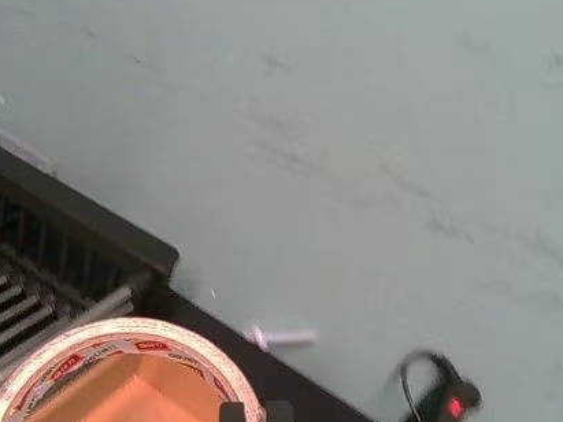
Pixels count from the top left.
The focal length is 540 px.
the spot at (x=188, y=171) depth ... 45.9cm.
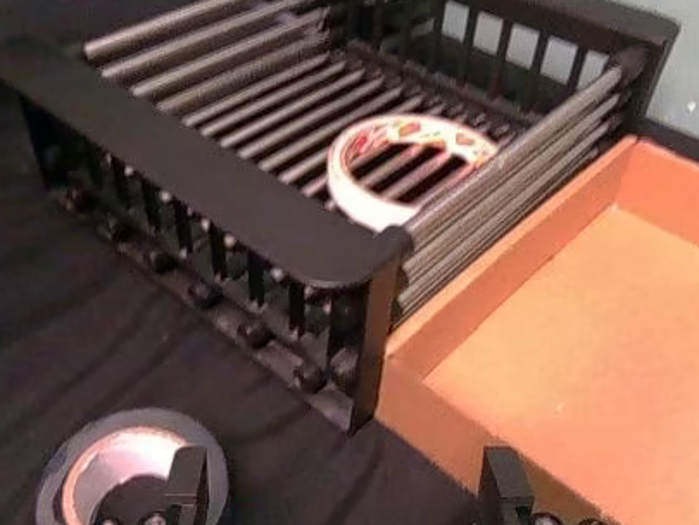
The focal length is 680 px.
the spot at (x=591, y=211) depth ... 35.0cm.
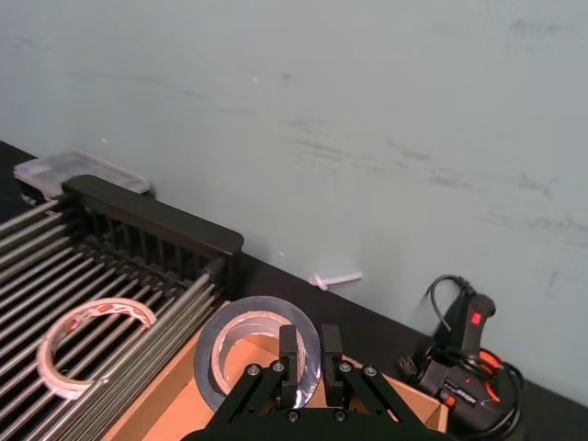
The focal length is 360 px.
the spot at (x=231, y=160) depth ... 40.6cm.
